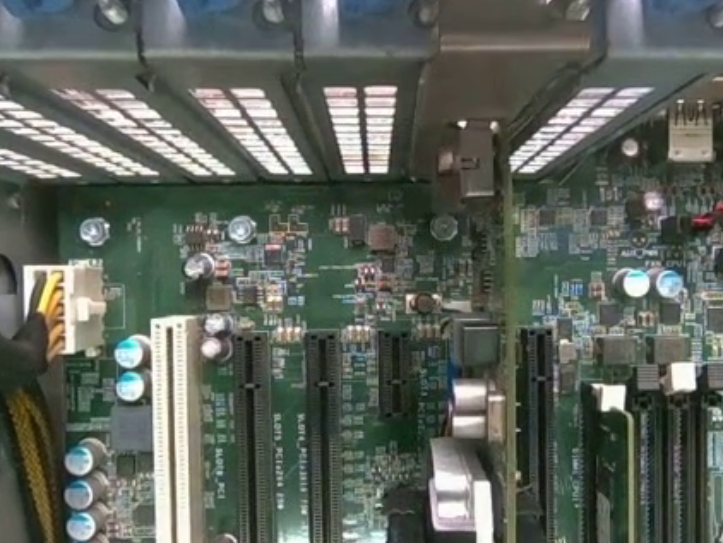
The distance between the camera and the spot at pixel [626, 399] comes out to 0.185 m.
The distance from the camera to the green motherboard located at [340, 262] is 0.200 m.
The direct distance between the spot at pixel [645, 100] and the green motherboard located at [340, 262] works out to 0.107 m.
